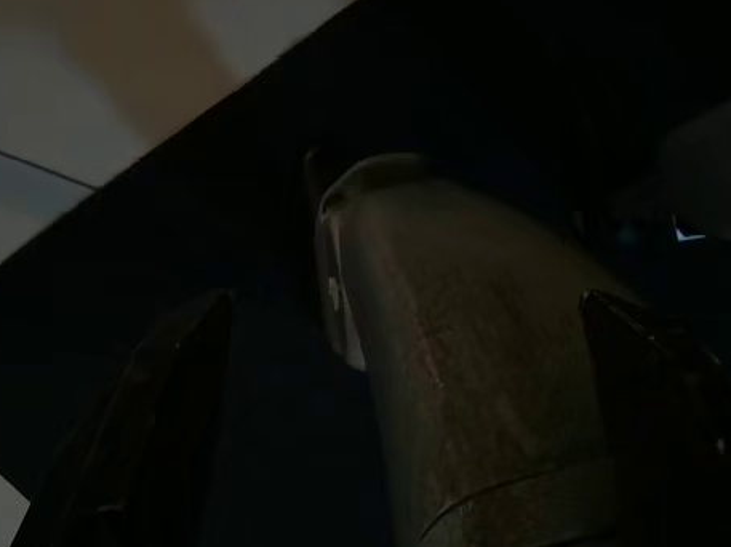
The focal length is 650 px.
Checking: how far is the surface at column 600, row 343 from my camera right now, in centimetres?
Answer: 10.2 cm, roughly.
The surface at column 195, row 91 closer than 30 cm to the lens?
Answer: No.
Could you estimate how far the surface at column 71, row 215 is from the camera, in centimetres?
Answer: I'd estimate 59.7 cm.
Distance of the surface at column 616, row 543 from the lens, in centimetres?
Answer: Its depth is about 9.6 cm.
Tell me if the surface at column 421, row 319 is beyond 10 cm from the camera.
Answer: Yes.
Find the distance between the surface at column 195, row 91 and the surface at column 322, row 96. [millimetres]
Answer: Straight line: 118 mm.
